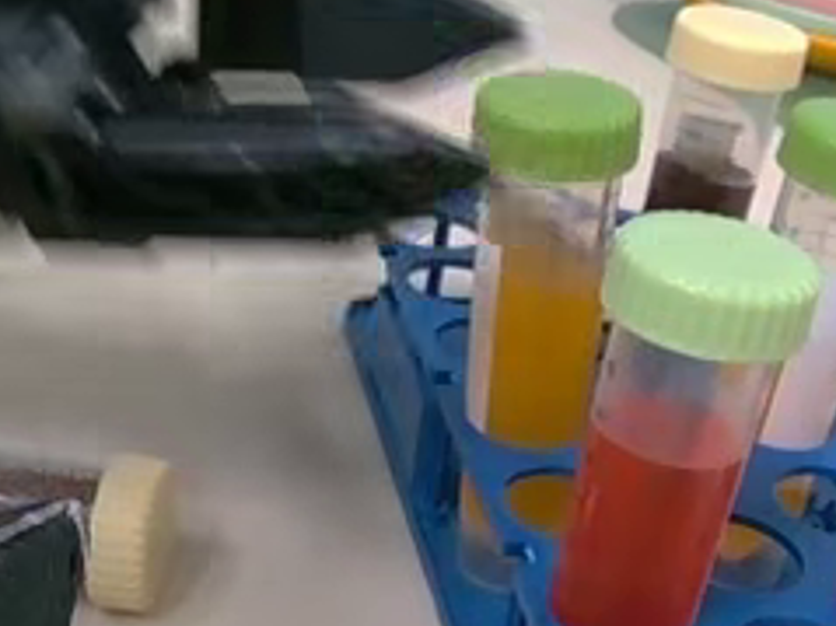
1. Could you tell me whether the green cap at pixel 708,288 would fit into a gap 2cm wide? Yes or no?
No.
